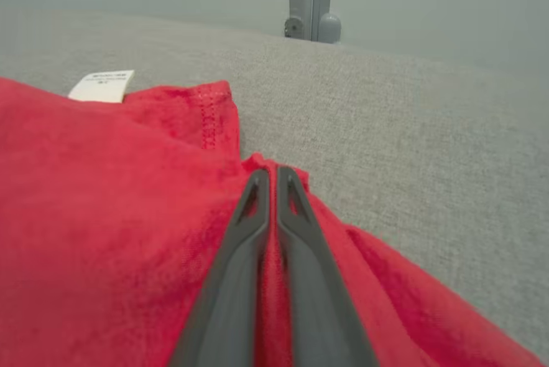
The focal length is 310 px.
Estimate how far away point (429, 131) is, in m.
0.164
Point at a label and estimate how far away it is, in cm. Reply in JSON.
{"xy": [102, 86], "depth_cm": 16.4}
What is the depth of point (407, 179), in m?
0.142
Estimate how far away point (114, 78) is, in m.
0.172
